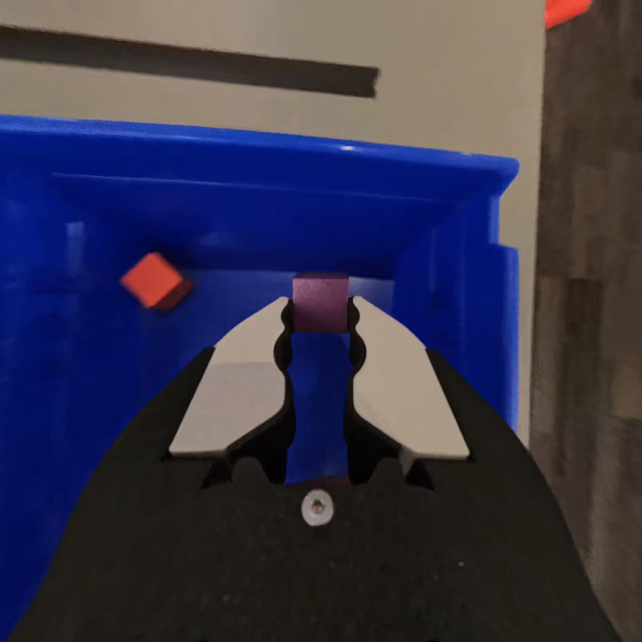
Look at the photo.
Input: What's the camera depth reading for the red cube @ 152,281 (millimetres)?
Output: 166 mm
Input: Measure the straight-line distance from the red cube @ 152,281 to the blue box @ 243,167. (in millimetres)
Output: 99 mm
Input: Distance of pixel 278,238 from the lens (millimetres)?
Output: 169 mm
